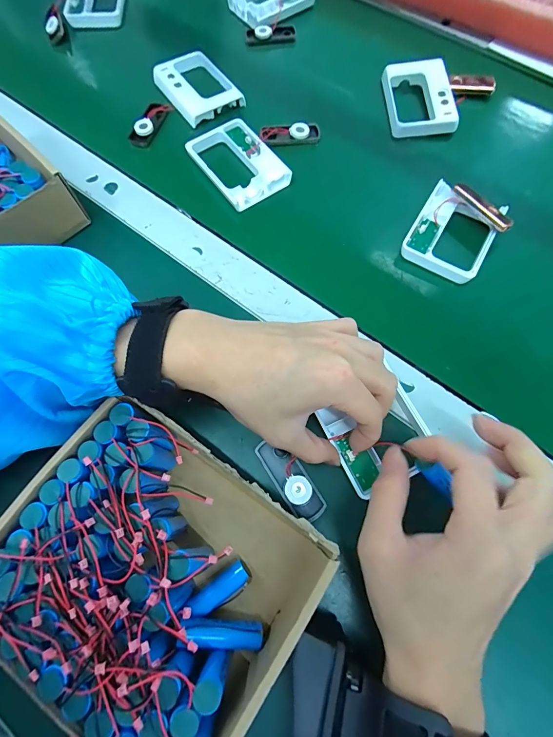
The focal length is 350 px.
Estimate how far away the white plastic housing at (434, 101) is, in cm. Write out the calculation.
Opposite edges: (414, 61), (425, 136)
Actual size ~ 8.3 cm
Apparent size = sqrt((425 - 414)**2 + (136 - 61)**2) = 76 px
Depth = focal length * actual size / apparent size = 350 * 8.3 / 76 = 38.2 cm
